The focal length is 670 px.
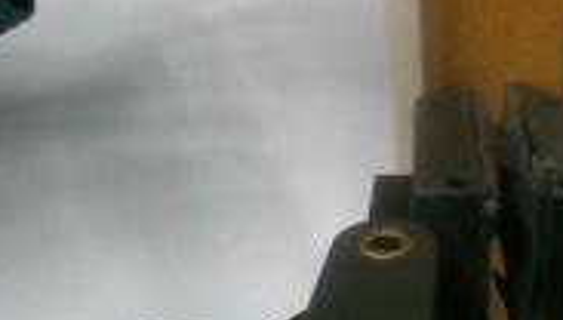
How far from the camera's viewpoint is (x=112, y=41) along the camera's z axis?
0.307 m

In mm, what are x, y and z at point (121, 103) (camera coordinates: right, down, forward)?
(-61, -23, 282)

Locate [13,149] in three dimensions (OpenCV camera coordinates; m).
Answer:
(-0.098, -0.005, 0.278)

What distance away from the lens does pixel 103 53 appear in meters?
0.303

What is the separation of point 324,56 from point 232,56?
0.039 m

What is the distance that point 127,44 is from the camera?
0.303 metres

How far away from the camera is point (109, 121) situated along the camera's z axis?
27.8 cm

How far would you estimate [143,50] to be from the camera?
300mm

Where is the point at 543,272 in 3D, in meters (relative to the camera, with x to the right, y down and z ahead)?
(0.029, 0.013, 0.073)

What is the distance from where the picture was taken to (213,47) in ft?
0.962

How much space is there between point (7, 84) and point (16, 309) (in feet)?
0.346

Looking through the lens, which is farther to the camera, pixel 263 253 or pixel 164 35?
pixel 164 35

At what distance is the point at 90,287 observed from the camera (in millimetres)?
234

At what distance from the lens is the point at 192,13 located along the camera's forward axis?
31.0cm

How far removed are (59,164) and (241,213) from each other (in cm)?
7.5

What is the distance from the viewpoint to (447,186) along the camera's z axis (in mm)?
73

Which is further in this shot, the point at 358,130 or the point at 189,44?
the point at 189,44

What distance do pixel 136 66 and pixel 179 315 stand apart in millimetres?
117

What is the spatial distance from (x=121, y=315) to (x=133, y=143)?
0.228ft

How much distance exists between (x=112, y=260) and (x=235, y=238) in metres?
0.040

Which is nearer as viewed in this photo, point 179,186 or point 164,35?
point 179,186
